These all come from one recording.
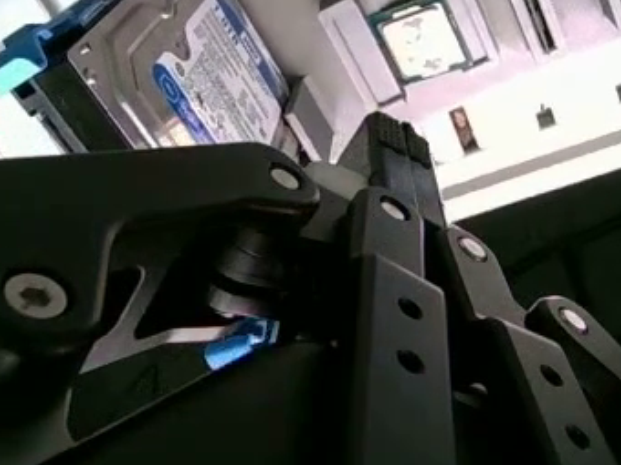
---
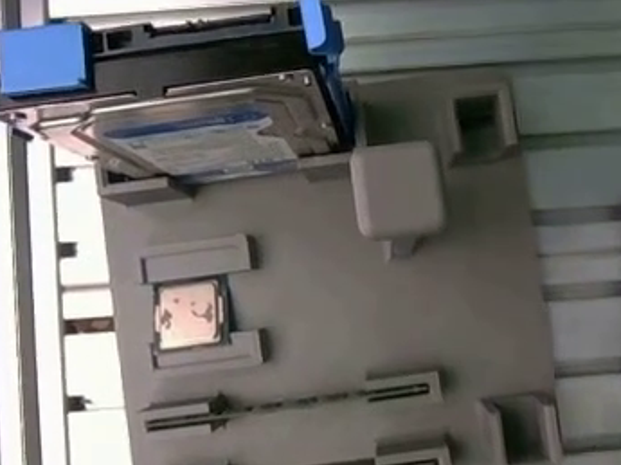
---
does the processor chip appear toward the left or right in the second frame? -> left
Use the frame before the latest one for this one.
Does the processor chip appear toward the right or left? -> right
